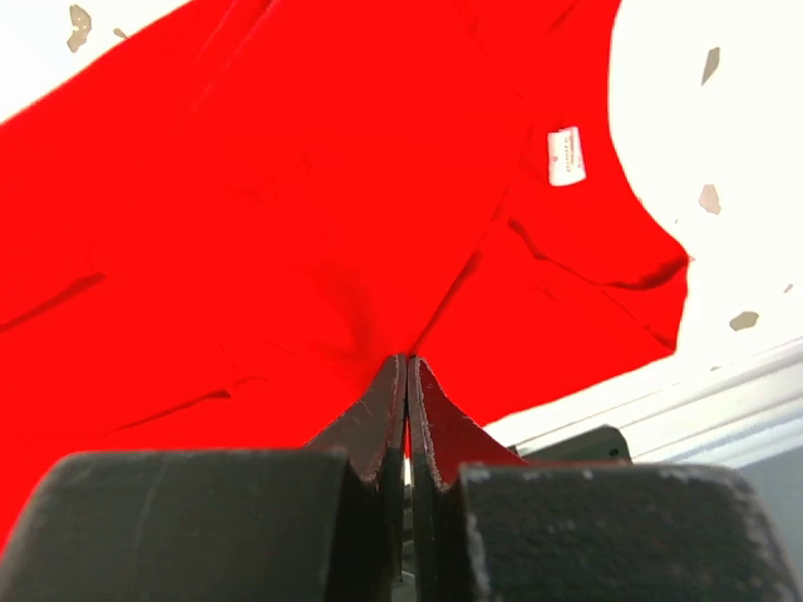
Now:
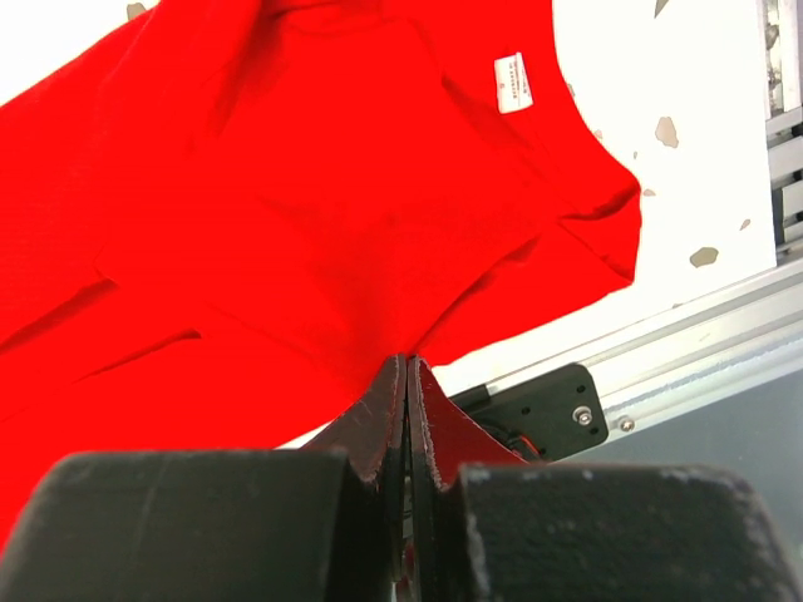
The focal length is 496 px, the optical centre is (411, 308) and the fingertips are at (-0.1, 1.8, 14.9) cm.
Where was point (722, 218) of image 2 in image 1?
[764, 284]
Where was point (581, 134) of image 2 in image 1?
[629, 204]
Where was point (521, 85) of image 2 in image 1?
[575, 160]
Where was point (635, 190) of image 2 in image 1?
[683, 261]
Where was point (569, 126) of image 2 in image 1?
[617, 196]
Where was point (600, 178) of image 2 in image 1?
[645, 247]
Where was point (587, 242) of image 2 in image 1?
[630, 310]
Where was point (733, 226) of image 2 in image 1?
[775, 290]
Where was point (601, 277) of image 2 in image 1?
[643, 345]
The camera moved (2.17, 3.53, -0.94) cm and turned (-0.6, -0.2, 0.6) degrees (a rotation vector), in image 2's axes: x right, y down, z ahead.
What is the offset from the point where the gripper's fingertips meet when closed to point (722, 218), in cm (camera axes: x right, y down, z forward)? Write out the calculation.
Match in image 1: (764, 284)
Lens distortion: small
Corrected for the turn = (764, 284) rotated by (0.6, 0.2, -0.6) degrees = (767, 275)
Disparity in y = 275 − 218 = 57 px
Pixels from centre = 275 − 308 = -33 px
Depth = (focal length × move down − pixels from centre × move ahead) ÷ disparity = (496 × 3.53 − (-33) × (-0.94)) ÷ 57 = (1750.88 − 31.02) ÷ 57 = 1719.86 ÷ 57 = 30.2 cm
Right of the camera ≈ 19.2 cm
Down from the camera ≈ -5.6 cm
Offset = (right, down, depth) − fingertips = (19.2, -5.6, 30.2) − (-0.1, 1.8, 14.9) = (19.3, -7.4, 15.3) cm
If I closed now, would that point be between the fingertips? no
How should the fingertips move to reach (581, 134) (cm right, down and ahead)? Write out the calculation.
Match in image 1: (629, 204)
Lens distortion: small
Corrected for the turn = (629, 204) rotated by (0.6, 0.2, -0.6) degrees = (630, 196)
Disparity in y = 196 − 134 = 62 px
Pixels from centre = 196 − 308 = -112 px
Depth = (focal length × move down − pixels from centre × move ahead) ÷ disparity = (496 × 3.53 − (-112) × (-0.94)) ÷ 62 = (1750.88 − 105.28) ÷ 62 = 1645.6 ÷ 62 = 26.5 cm
Right of the camera ≈ 9.2 cm
Down from the camera ≈ -9.4 cm
Offset = (right, down, depth) − fingertips = (9.2, -9.4, 26.5) − (-0.1, 1.8, 14.9) = (9.3, -11.2, 11.6) cm
If I closed now, would that point be between the fingertips? no
